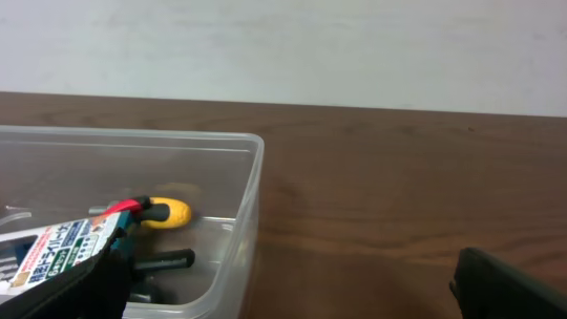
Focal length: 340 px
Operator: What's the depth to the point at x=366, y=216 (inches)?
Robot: 14.2 in
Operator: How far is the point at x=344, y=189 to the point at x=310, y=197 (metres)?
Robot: 0.045 m
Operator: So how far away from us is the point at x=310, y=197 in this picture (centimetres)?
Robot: 39.1 cm
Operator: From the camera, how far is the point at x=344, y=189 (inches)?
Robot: 15.9 in
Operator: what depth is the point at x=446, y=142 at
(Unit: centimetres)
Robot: 49.1 cm
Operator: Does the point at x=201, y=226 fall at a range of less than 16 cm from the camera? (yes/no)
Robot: no
